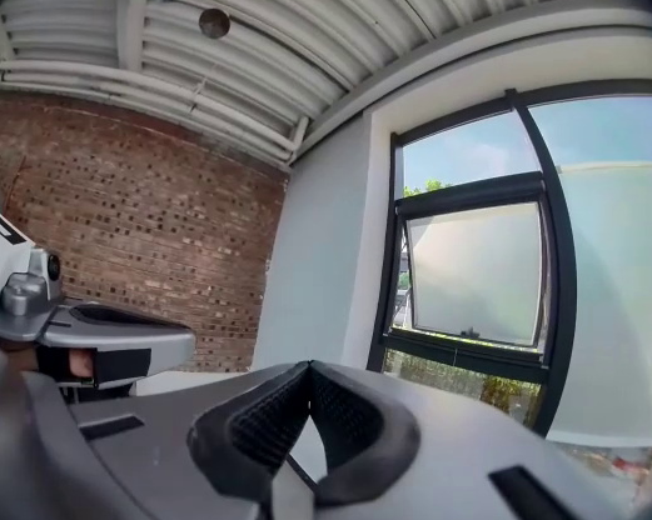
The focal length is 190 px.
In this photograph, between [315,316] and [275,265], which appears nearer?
[315,316]

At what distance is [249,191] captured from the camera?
1.74 m

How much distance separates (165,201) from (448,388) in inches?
93.24

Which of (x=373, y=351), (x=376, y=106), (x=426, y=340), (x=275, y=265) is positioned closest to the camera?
(x=426, y=340)

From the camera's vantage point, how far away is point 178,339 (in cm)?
9.8

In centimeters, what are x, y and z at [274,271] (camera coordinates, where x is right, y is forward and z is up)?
(-48.4, 173.6, -11.1)

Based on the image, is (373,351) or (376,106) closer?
(373,351)

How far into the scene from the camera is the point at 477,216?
927mm

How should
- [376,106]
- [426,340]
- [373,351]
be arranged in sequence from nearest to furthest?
[426,340]
[373,351]
[376,106]

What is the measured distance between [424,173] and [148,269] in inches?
86.53

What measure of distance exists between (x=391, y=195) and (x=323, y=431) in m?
1.35

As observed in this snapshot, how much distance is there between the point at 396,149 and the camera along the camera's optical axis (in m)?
1.33

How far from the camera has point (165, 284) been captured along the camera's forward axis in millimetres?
1212

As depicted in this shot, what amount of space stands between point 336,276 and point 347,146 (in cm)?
101.1

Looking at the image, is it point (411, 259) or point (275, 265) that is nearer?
point (411, 259)

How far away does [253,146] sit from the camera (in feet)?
5.22

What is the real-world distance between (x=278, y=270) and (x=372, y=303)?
94.0 cm

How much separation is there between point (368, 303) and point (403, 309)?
1.145 ft

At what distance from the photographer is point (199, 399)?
0.180 feet

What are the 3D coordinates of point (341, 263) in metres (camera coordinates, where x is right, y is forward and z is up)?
(0.087, 1.087, -0.018)

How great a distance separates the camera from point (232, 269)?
1.60m

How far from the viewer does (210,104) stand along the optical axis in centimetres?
109.6

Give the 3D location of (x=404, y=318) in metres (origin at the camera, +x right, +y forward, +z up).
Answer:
(0.556, 1.248, -0.403)
